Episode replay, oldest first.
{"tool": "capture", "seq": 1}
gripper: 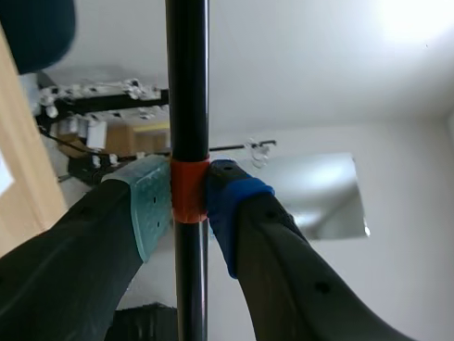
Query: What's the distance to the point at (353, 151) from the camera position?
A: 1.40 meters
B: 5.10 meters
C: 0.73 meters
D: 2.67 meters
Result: D
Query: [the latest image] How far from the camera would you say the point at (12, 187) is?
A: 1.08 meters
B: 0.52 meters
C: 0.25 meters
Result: B
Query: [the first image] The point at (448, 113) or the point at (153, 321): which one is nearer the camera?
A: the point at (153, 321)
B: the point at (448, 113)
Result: A
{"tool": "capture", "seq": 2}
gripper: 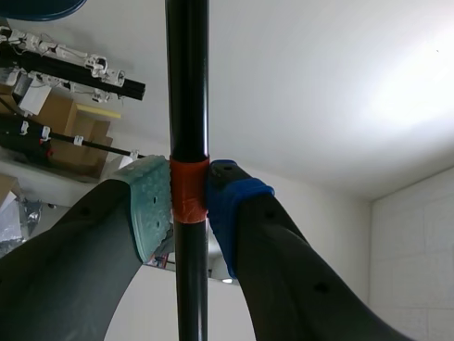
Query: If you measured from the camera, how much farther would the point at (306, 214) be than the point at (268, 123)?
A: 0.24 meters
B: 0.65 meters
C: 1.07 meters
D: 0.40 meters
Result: B
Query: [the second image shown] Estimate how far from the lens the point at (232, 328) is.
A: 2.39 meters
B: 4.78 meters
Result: A
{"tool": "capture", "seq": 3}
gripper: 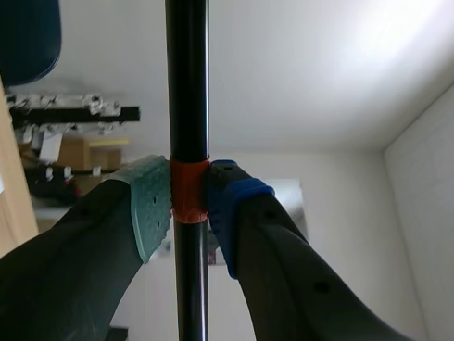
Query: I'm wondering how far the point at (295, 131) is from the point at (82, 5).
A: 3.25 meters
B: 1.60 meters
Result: B
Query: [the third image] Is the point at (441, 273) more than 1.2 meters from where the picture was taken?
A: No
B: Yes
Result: B
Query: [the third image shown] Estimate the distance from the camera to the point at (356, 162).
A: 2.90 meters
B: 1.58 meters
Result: A
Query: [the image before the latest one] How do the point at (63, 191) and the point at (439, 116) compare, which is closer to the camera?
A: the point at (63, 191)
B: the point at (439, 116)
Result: B
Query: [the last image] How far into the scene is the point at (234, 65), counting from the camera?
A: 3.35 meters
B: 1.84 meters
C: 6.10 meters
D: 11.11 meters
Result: B
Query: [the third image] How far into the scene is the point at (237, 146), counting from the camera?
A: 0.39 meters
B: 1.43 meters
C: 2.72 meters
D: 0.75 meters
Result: C
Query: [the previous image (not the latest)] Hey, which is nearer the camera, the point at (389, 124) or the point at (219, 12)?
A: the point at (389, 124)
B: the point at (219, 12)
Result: B
